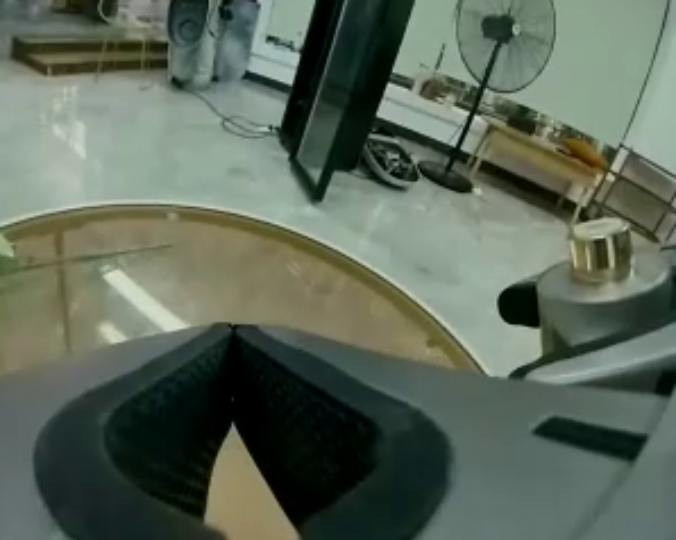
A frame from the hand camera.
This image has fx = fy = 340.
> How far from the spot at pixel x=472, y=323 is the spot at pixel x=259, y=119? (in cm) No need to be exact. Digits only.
169
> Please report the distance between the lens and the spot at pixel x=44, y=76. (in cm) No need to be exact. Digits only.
140
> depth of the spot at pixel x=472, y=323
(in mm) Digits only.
1203
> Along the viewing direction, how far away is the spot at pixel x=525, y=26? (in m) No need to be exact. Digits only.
1.62
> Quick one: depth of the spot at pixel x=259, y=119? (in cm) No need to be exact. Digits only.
203
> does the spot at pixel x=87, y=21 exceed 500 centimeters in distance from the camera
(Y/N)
N
